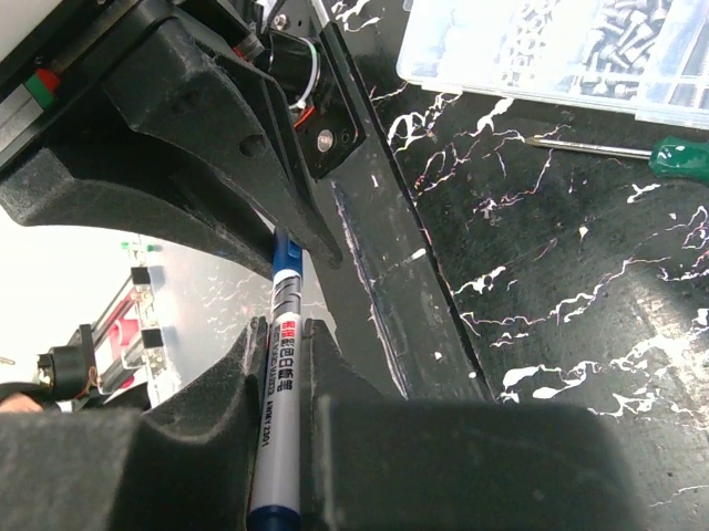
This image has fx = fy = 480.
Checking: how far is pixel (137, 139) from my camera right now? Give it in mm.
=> The estimated depth of pixel (137, 139) from the camera is 135 millimeters.
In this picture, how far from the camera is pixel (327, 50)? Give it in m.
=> Relative to the camera, pixel (327, 50) sits at a depth of 0.438 meters.
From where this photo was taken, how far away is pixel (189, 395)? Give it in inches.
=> Pixel (189, 395) appears at a camera distance of 3.2 inches.
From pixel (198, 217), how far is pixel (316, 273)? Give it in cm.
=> Straight-line distance, pixel (198, 217) to pixel (316, 273): 30.1 centimeters.
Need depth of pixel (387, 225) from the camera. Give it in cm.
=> The estimated depth of pixel (387, 225) from the camera is 39.2 centimeters.
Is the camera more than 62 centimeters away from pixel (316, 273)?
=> nope
